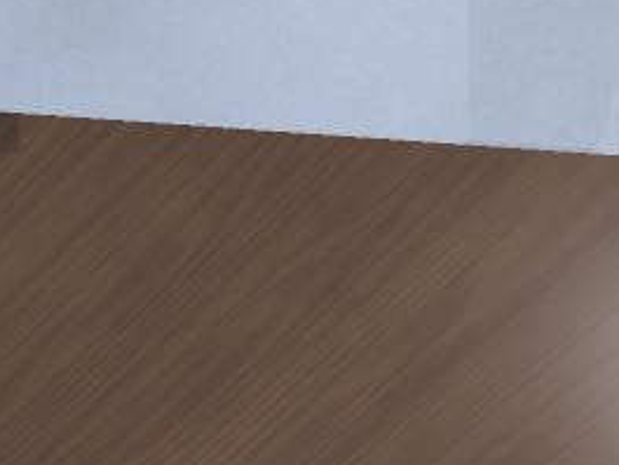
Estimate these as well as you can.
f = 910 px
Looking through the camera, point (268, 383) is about 24 cm away.
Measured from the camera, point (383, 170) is 23 cm away.
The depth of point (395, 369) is 24 cm.
